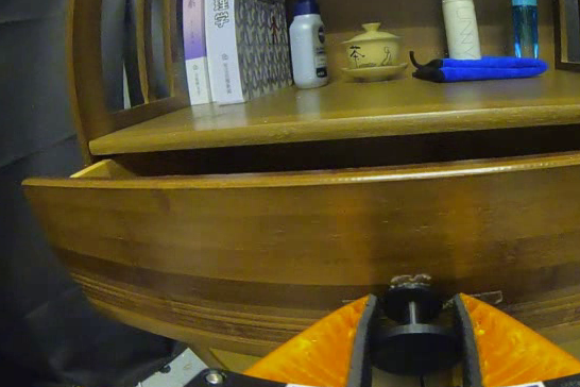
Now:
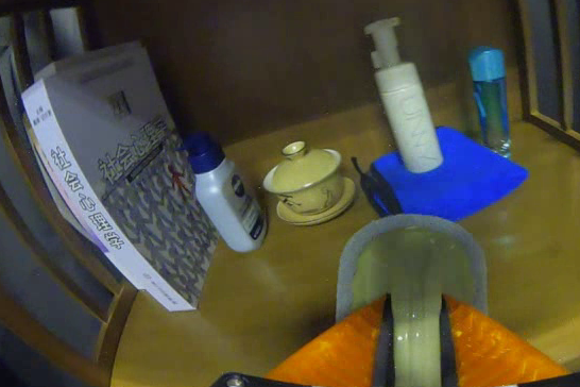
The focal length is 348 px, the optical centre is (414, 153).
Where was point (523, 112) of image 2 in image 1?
[556, 58]
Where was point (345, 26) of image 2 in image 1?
out of view
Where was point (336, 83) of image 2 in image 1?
[411, 9]
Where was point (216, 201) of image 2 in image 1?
[303, 35]
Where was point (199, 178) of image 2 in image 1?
[297, 18]
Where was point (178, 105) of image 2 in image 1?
[287, 1]
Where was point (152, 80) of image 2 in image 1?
out of view
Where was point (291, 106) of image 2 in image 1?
[374, 17]
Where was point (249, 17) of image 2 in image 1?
out of view
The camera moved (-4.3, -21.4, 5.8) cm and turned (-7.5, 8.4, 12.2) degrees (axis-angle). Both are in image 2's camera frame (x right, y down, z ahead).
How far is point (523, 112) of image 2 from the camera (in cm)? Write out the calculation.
Same point in image 1: (556, 58)
Lens distortion: too large to triangulate
Depth ≈ 46.5 cm
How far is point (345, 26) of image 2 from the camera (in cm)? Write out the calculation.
Same point in image 1: out of view, so can't triangulate
Depth ≈ 36.6 cm
